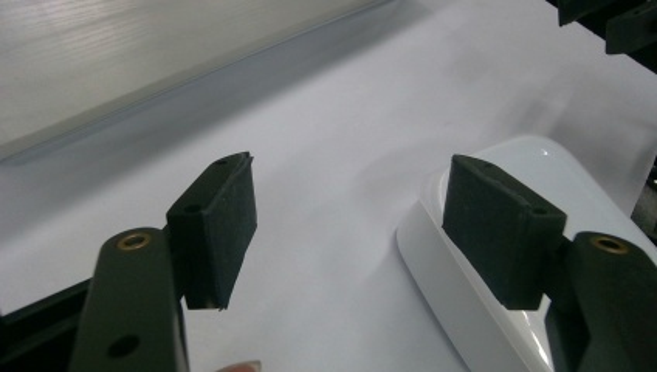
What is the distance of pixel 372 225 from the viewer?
0.735 ft

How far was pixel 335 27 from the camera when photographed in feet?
1.044

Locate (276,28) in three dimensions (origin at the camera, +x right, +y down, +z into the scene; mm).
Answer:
(-43, -129, 274)

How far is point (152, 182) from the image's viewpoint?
0.660 feet

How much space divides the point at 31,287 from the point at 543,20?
0.568 metres

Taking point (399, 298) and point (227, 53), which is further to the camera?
point (227, 53)

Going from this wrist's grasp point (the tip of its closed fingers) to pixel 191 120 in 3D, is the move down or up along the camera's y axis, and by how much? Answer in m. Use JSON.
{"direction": "up", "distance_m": 0.041}

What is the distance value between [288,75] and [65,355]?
24.3cm

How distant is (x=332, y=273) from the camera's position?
0.661 ft

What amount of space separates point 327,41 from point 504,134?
0.595 ft

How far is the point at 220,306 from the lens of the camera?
84 mm

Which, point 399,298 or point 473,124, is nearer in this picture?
point 399,298

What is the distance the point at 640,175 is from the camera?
32.2cm

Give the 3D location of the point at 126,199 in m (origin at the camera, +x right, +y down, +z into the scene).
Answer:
(-0.116, 0.007, 0.192)

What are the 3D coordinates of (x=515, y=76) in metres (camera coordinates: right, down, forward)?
(0.198, -0.116, 0.354)

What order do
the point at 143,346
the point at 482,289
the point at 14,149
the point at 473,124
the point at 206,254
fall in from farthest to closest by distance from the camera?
the point at 473,124 > the point at 14,149 > the point at 482,289 > the point at 206,254 > the point at 143,346

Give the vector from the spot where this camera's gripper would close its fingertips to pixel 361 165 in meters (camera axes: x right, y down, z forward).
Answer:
(0.019, -0.011, 0.139)

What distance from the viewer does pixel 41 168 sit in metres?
0.188

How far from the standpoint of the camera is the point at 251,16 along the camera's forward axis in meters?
0.272

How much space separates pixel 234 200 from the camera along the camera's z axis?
0.093 m

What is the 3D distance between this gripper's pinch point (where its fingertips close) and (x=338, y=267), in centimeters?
11.1

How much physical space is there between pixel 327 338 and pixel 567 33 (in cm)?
49.2

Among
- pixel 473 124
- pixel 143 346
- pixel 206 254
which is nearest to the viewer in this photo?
pixel 143 346

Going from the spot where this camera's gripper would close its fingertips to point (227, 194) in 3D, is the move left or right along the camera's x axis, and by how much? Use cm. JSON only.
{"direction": "left", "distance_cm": 3.1}

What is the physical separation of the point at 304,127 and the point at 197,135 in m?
0.075

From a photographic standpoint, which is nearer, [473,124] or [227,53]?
[227,53]

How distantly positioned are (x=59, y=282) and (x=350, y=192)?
0.168 m
